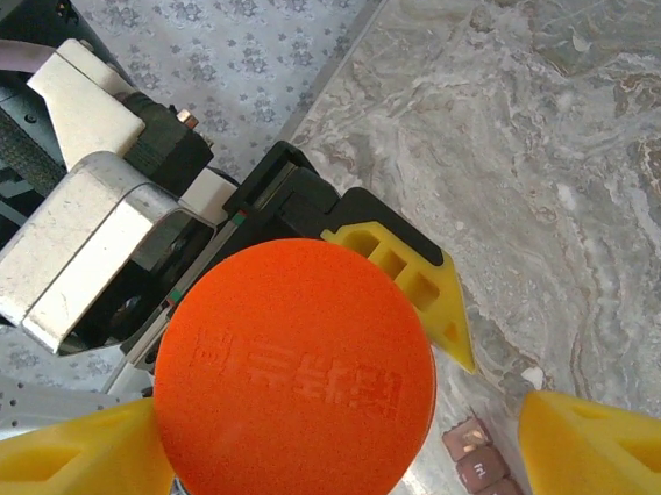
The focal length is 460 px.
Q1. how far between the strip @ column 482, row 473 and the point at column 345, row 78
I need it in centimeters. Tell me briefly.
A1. Somewhere around 58.4 cm.

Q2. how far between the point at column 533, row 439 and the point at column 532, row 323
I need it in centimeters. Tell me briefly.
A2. Somewhere around 37.6 cm.

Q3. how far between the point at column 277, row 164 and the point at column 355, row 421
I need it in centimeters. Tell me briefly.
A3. Somewhere around 11.0 cm.

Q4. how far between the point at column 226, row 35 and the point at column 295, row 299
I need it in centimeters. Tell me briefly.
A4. Somewhere around 71.4 cm.

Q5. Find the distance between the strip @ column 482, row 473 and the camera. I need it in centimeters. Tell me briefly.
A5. It's about 39.5 cm away.

